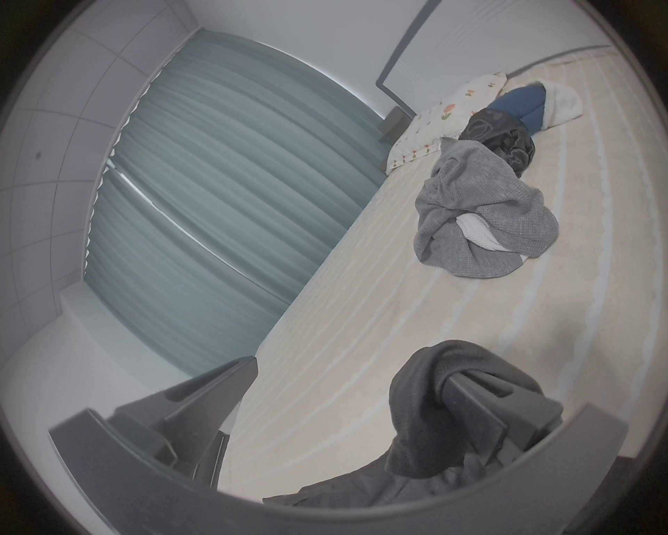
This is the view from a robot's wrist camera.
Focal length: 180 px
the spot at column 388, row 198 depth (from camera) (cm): 75.3
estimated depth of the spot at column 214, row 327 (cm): 147.7
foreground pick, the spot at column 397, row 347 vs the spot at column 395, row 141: spot at column 397, row 347
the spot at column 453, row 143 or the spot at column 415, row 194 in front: spot at column 453, row 143
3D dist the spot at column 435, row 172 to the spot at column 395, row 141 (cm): 125.0
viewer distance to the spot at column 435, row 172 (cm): 29.5
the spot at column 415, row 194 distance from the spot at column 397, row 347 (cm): 47.6
